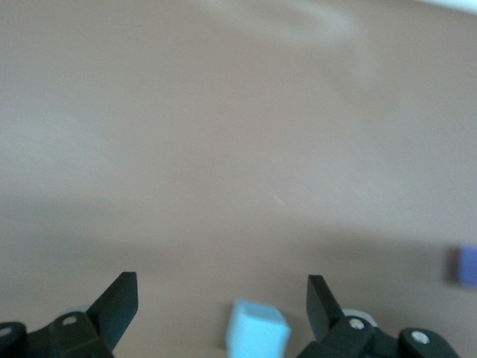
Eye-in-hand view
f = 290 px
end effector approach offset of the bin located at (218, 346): Can't see any bin.
TCP delta to the blue block located at (257, 336): Right 31 millimetres / down 155 millimetres / forward 194 millimetres.
